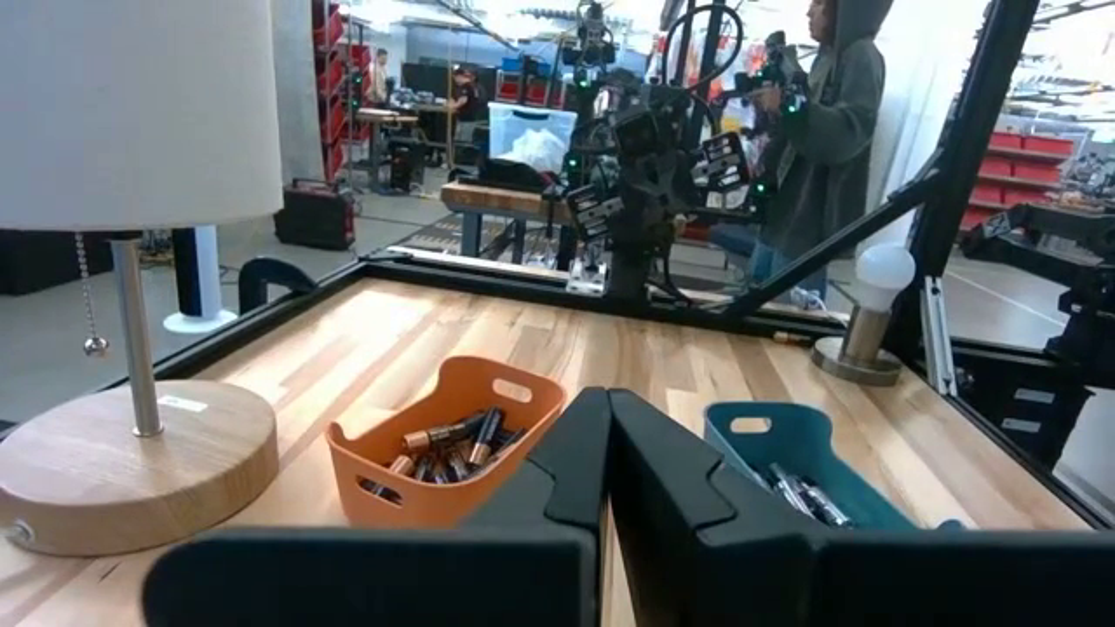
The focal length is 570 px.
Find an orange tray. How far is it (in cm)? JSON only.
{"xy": [431, 505], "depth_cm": 29.3}
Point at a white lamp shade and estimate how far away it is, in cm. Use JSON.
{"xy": [141, 119], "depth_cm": 23.4}
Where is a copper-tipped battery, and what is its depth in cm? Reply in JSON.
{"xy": [493, 420], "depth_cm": 41.0}
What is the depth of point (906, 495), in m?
0.43
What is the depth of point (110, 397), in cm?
36.8
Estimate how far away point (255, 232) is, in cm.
394.4
